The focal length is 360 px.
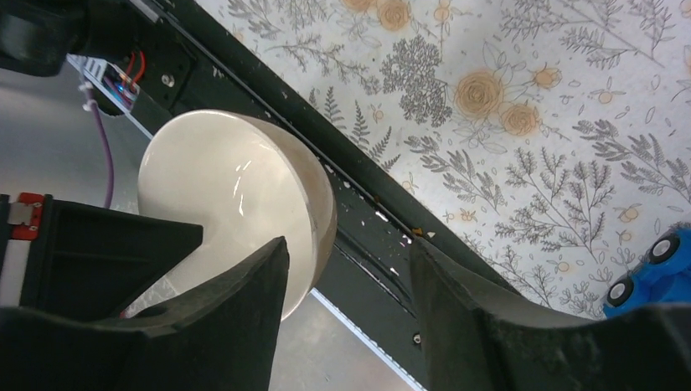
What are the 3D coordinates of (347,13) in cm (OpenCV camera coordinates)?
(0.2, -17.1, 34.2)

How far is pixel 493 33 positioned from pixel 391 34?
0.089 meters

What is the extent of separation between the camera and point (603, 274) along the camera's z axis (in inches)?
12.31

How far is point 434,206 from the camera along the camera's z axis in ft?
1.151

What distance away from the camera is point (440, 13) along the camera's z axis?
315mm

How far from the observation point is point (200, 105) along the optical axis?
0.416 metres

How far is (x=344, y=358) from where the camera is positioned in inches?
16.43

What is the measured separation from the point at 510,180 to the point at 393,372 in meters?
0.243

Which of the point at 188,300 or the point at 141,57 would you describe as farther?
the point at 141,57

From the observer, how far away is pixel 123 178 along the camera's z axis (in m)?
0.478

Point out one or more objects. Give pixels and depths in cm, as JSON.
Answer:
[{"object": "bowl", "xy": [234, 187], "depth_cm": 23.5}]

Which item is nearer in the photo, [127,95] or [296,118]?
[296,118]

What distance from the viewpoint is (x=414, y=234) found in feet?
1.216

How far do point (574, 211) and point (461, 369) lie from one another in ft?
0.956

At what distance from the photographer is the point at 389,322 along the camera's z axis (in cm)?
38.7

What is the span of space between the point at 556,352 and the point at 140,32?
19.38 inches

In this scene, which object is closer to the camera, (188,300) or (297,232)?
(188,300)

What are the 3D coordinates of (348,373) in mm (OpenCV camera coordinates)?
(3, 209, 421)
